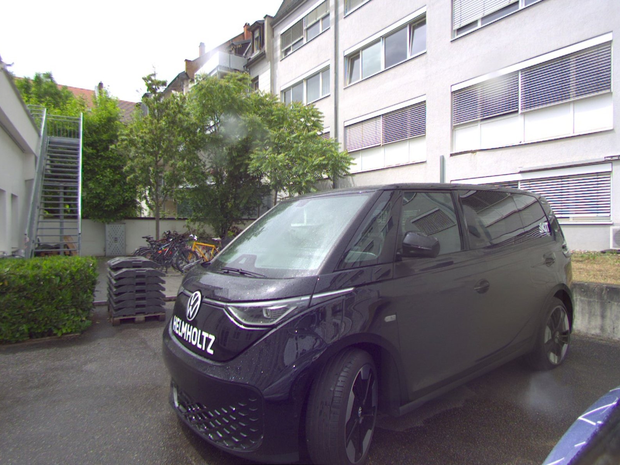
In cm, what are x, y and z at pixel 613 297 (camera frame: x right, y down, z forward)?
(393, 80, 532)

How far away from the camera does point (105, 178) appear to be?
52.3 feet

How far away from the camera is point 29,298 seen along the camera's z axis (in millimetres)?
4881

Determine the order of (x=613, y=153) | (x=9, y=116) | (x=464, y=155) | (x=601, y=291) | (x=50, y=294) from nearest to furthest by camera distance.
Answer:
(x=50, y=294) < (x=601, y=291) < (x=9, y=116) < (x=613, y=153) < (x=464, y=155)

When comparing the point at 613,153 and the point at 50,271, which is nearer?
the point at 50,271

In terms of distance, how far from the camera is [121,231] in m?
16.8

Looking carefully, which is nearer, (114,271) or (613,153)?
(114,271)

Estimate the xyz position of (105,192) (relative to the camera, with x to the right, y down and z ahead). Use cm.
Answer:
(-900, -170, 1629)

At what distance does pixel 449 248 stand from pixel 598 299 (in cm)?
368

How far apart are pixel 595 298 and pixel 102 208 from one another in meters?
17.0

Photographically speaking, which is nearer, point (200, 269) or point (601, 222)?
point (200, 269)

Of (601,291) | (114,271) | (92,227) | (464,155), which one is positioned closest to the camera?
(601,291)

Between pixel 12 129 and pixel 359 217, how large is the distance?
9265mm

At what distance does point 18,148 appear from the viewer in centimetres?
1010

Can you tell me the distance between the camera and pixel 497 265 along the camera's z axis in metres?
3.47

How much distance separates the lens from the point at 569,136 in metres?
10.5

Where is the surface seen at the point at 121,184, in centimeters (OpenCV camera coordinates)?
(-866, -214, 1709)

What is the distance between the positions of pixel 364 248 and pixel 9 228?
10.1 m

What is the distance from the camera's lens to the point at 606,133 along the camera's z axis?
994 cm

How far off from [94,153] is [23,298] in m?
15.9

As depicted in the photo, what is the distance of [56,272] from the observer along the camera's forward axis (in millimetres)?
5081

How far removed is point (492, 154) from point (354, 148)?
6141mm

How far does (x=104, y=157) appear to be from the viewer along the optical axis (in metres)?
16.9
